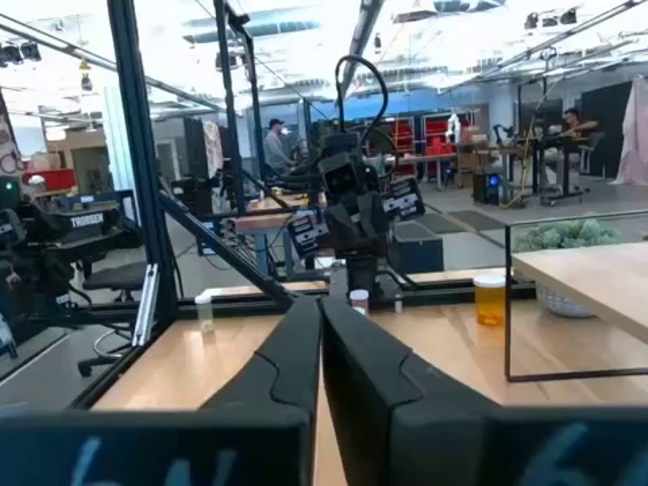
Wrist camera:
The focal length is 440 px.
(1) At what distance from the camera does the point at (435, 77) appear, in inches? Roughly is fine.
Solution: about 163 inches
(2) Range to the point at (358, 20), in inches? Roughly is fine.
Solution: about 151 inches
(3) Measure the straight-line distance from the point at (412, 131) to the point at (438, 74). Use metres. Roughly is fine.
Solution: about 0.56 metres
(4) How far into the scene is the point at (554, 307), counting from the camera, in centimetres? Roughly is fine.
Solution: about 67 centimetres
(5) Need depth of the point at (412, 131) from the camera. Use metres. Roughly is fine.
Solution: about 4.19 metres
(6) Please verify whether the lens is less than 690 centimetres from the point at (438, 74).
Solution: yes
